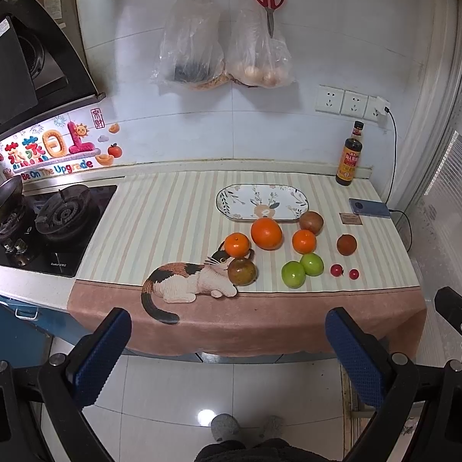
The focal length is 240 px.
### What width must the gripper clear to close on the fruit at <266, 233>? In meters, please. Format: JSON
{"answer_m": 0.077}

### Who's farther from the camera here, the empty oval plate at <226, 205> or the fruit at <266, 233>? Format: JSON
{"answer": "empty oval plate"}

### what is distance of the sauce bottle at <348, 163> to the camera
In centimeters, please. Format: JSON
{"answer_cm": 71.6}

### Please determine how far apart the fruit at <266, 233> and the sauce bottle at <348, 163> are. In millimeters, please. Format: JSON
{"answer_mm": 430}

